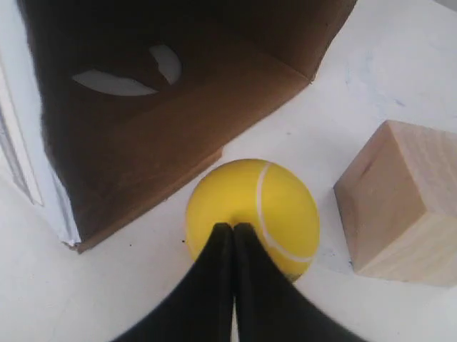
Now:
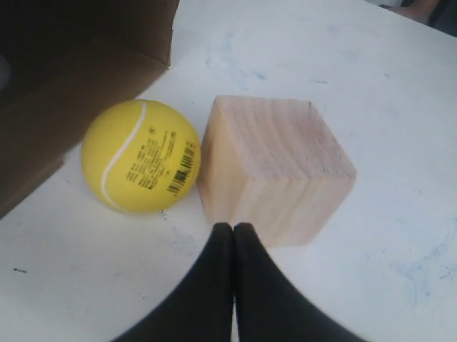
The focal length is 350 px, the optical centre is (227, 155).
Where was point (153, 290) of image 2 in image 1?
hidden
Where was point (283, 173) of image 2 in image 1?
out of view
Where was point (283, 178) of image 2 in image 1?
out of view
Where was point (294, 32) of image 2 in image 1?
[435, 63]
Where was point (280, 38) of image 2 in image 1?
[421, 67]
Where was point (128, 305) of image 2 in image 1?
hidden
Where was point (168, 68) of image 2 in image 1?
[311, 83]
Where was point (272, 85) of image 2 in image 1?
[412, 115]
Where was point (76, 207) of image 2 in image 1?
hidden
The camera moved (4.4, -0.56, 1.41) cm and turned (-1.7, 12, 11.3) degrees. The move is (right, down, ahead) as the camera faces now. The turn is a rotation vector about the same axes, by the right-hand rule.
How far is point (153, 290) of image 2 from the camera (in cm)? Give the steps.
In image 1: hidden, so can't triangulate
Depth ≈ 16.6 cm
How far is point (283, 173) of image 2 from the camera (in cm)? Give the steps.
In image 1: out of view, so can't triangulate
Depth ≈ 15.6 cm
